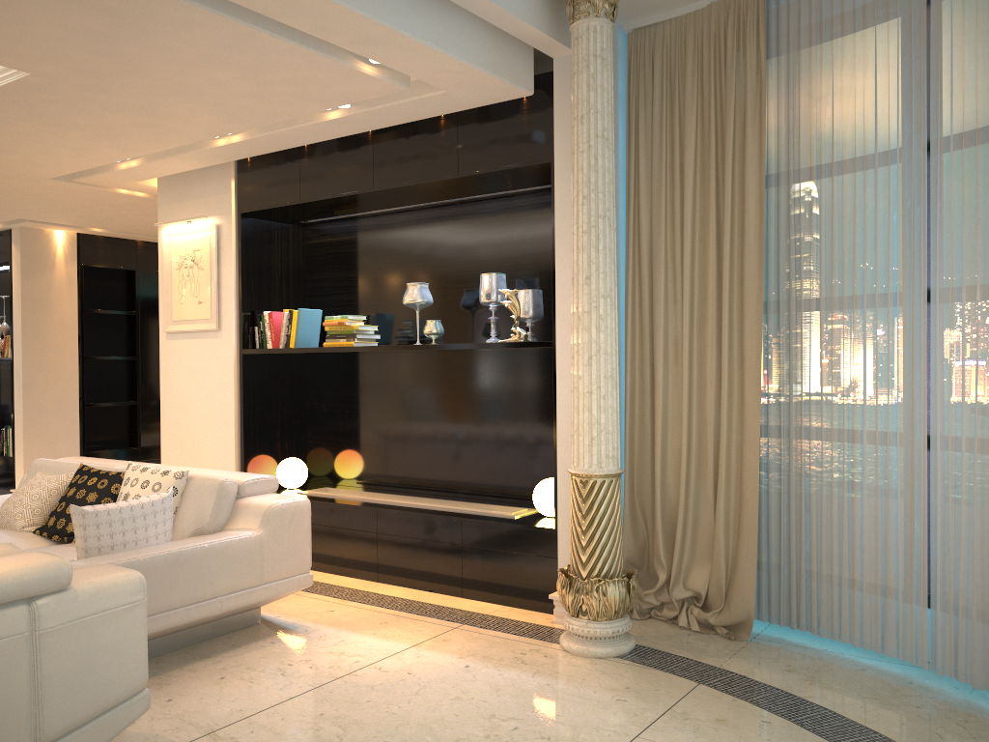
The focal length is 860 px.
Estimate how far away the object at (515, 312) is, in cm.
465.4
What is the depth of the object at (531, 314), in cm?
488.2
